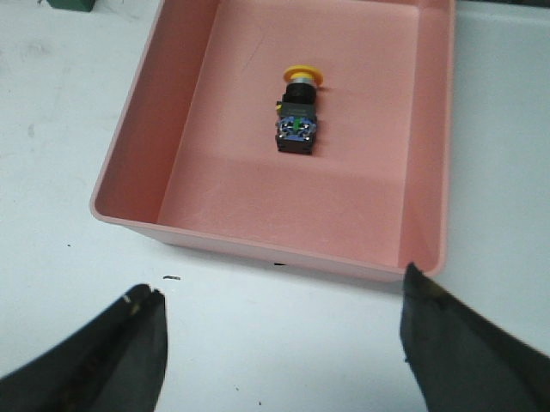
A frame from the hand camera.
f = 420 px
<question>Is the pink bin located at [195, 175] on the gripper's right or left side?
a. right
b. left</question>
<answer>b.</answer>
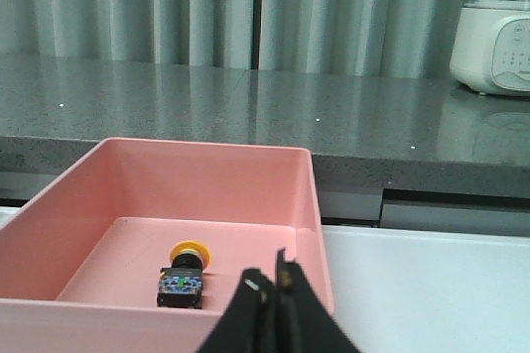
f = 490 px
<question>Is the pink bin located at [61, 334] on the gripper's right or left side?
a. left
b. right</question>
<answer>a.</answer>
